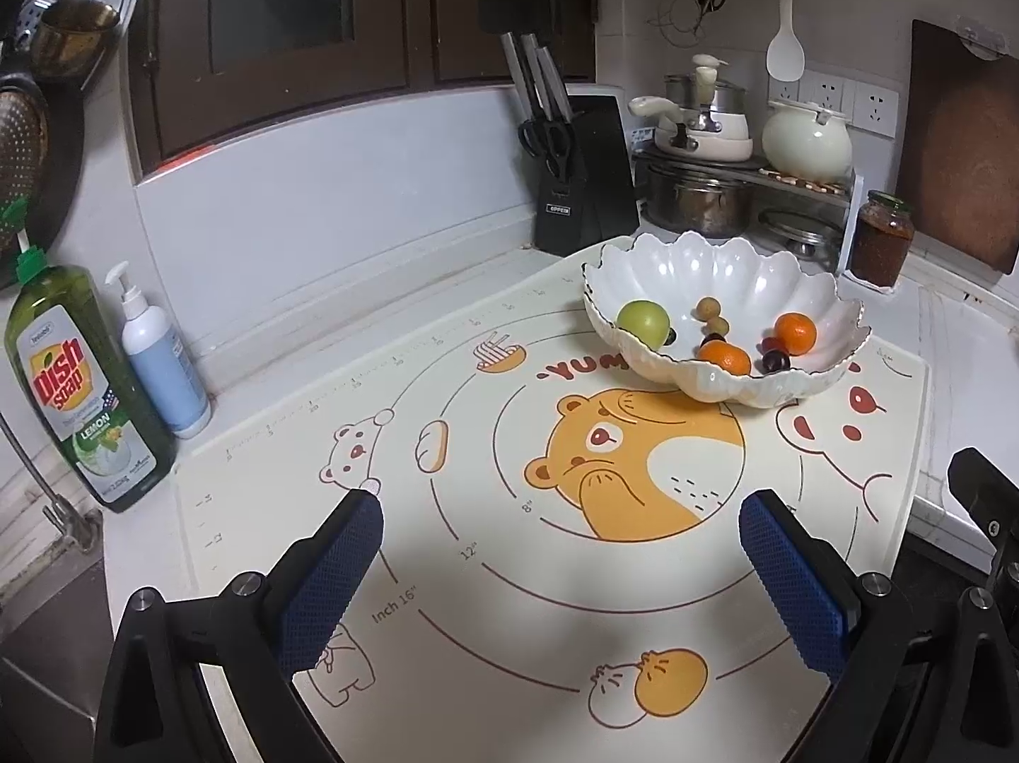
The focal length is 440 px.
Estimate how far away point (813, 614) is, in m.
0.07
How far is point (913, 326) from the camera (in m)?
0.47
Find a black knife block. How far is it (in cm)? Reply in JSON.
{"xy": [587, 209], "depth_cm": 57.8}
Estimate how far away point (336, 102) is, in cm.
41.7
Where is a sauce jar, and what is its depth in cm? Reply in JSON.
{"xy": [885, 228], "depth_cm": 50.4}
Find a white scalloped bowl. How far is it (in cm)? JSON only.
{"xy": [756, 289], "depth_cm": 47.7}
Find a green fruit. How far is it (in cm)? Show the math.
Location: (642, 318)
Edge pixels: (624, 306), (667, 335)
Size in the image = sqrt((667 - 624)^2 + (335 - 306)^2) = 52 px
Physical size ≈ 4.7 cm
Depth = focal length * physical size / size in the image = 440 * 4.7 / 52 = 39.8 cm
